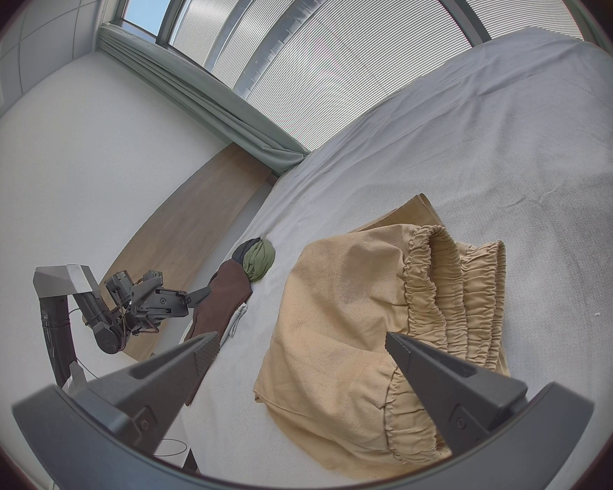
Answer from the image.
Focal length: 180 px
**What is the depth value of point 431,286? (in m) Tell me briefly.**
Depth: 0.112 m.

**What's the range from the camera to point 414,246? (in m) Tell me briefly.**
It's 0.130 m away.

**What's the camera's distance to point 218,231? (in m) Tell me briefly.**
0.993 m.

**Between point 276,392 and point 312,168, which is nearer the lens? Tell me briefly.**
Point 276,392 is closer to the camera.

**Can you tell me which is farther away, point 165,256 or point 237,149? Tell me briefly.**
Point 237,149 is further.

